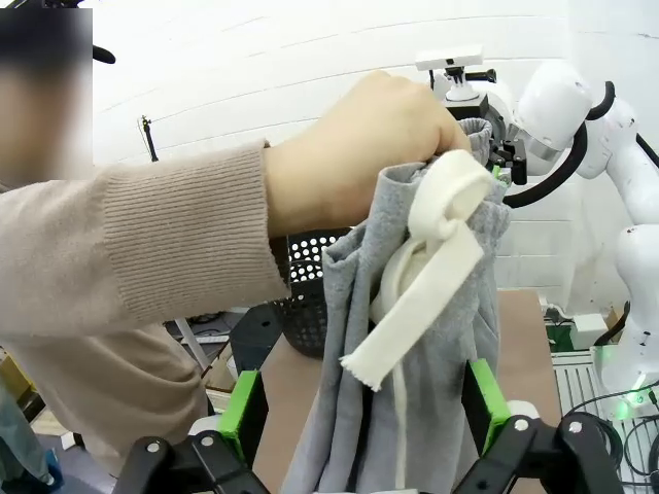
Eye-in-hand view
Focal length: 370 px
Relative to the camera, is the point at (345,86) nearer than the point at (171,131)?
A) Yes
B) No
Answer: A)
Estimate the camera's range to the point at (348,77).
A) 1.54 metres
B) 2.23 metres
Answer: A)
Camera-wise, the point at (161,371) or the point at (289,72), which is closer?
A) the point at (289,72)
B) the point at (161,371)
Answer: B)
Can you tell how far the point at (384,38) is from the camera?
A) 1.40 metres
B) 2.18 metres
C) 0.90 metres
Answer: A)
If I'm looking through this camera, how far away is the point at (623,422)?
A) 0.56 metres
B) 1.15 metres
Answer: A)
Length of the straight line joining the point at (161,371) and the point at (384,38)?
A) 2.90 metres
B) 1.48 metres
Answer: B)
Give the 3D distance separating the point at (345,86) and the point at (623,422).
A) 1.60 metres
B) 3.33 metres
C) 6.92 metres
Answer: A)
